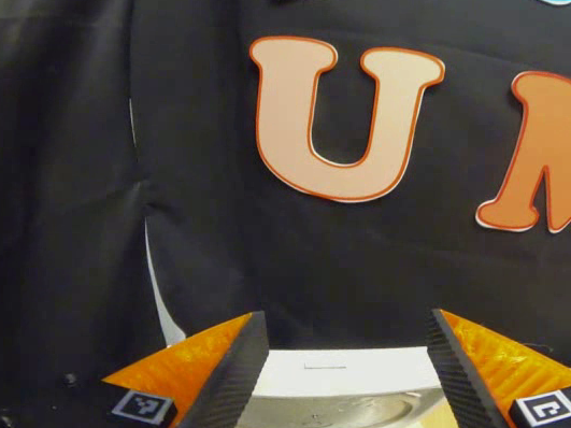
How much more depth does the spot at pixel (385, 277) have than the spot at pixel (317, 27)? Report lengths in inches. Number only. 5.6
How much more depth does the spot at pixel (407, 204) have than the spot at pixel (234, 415)? Report lengths in inches. Number only. 17.4
How much more depth does the spot at pixel (281, 81) have than the spot at pixel (486, 386)? Report lengths in inches. Number only. 17.9
How far is the spot at pixel (417, 261) from where the picture was taken? Report lengths in inches. Number only. 22.9
